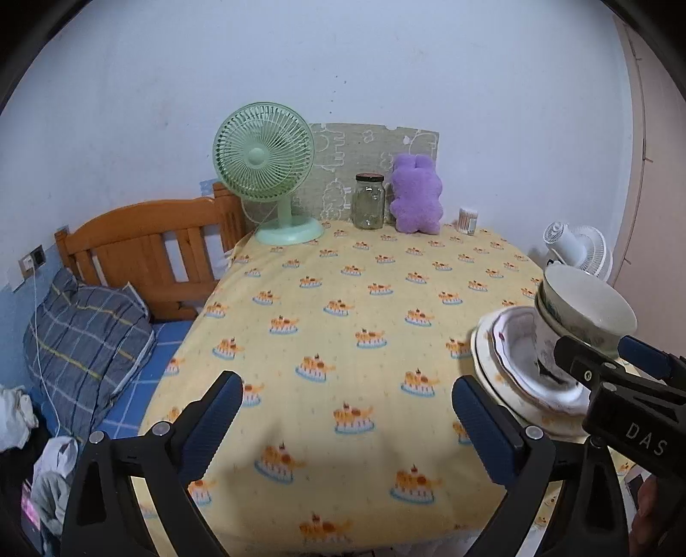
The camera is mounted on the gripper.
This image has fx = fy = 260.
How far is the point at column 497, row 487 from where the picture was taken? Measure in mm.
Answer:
156 mm
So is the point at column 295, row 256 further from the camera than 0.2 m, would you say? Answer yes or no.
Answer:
yes
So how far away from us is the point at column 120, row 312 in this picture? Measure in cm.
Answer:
63.9 cm
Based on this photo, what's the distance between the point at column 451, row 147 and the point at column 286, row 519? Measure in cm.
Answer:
84.6 cm
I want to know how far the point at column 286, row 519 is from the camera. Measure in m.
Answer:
0.145 m
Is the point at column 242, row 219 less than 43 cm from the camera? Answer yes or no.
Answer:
no
